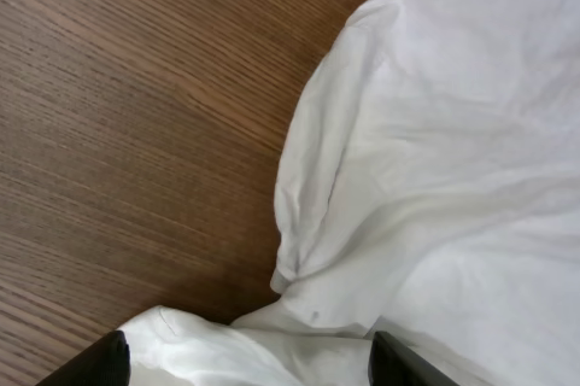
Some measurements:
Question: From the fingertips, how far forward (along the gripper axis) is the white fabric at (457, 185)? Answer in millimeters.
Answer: Only counting the approach direction, the white fabric at (457, 185) is forward of the fingertip plane by 140 millimeters.

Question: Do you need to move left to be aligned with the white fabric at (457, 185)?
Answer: no

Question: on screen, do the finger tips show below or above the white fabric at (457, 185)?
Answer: The finger tips appear below the white fabric at (457, 185) in the picture.

